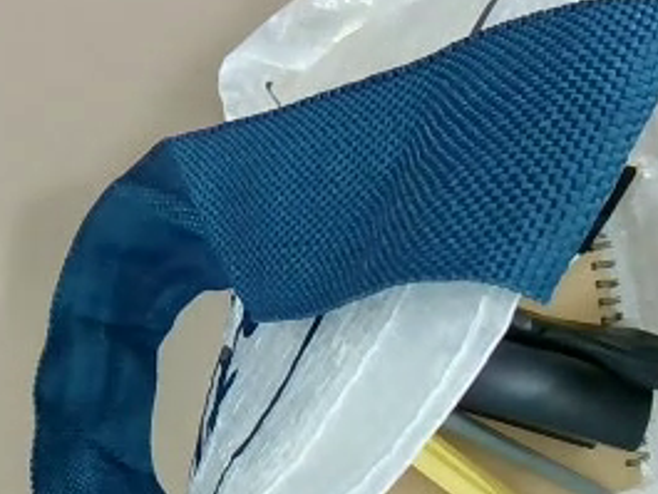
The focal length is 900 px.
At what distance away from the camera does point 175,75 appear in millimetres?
380

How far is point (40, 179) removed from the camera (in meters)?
0.359

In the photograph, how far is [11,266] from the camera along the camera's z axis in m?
0.352

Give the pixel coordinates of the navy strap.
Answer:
(403, 145)

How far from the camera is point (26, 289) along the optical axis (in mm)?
353

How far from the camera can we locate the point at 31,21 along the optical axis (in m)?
0.361
